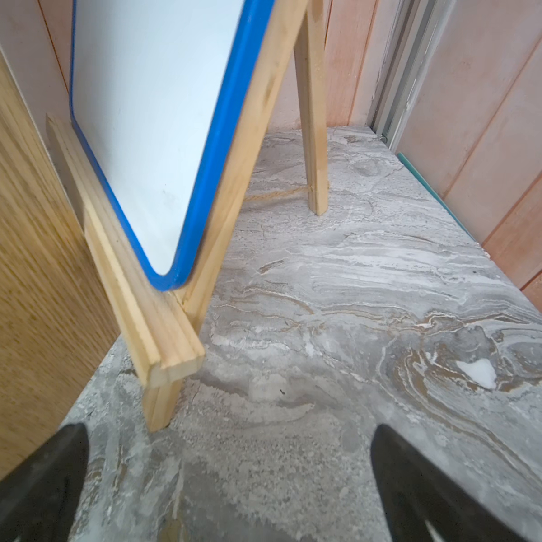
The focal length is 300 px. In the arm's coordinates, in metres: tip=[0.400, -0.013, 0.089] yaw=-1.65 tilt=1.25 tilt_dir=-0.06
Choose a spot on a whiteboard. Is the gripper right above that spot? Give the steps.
Whiteboard: pixel (151, 117)
Where the gripper would land: (237, 498)
Error right in the image: about -0.030 m
Error up in the image: about 0.093 m
Image right, in the arm's axes = (cos(yaw), sin(yaw)) = (cos(-1.65), sin(-1.65)) = (-0.079, -0.997)
Image up, in the arm's axes = (-sin(yaw), cos(yaw)) = (0.997, -0.079)
Move = error right * image right + error up * image up = -0.030 * (-0.079, -0.997) + 0.093 * (0.997, -0.079) = (0.095, 0.023) m
Goal = tip + move = (0.400, -0.013) + (0.095, 0.023) = (0.495, 0.010) m
Distance to move = sqrt(0.095^2 + 0.023^2) = 0.098 m
Lined up (within 0.02 m)? 0.098 >= 0.02, so no
